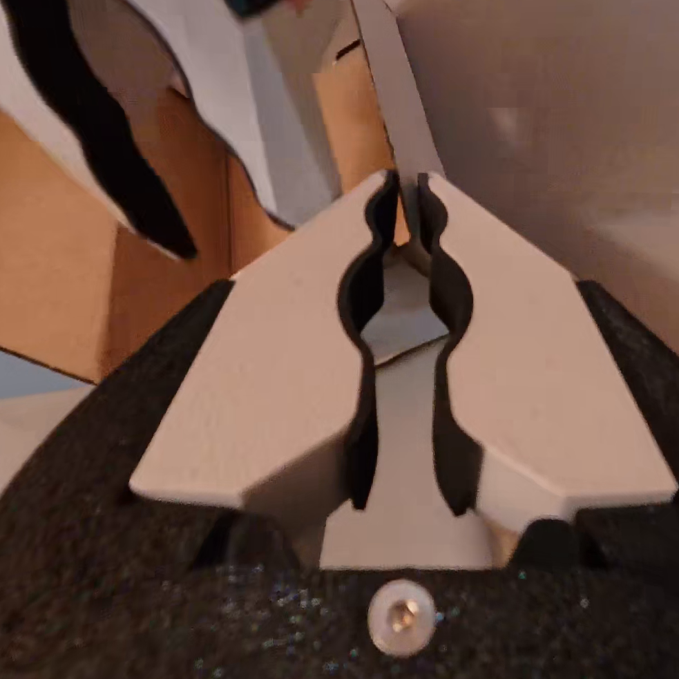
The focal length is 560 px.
From the camera's point of view, how much farther is the point at (12,381) than the point at (301,158), in inches? Spell it out.
two inches
Could you work out the distance between the point at (450,273) and the point at (12,381), in inches? Spell it out.
five inches
Does the camera see the point at (548,385) from a shorter distance than the point at (419,273)? Write 1 for yes and 0 for no.
1
In this photo, does the point at (664,302) lie less than 3.2 inches from the point the shot was taken from? Write 1 for yes and 0 for no.
0
Depth of the point at (595,221) from the viewer, in inches? Spell it out.
six inches
what is distance between the point at (595,221) and the point at (548,385)
In inches, please. Spell it out.
four inches
If you stretched a string from the point at (301,158) straight to the point at (664,302), how long would it be, in inches? Spell it out.
four inches
please estimate depth for the point at (450,273)
In inches, please. Spell it out.
four inches
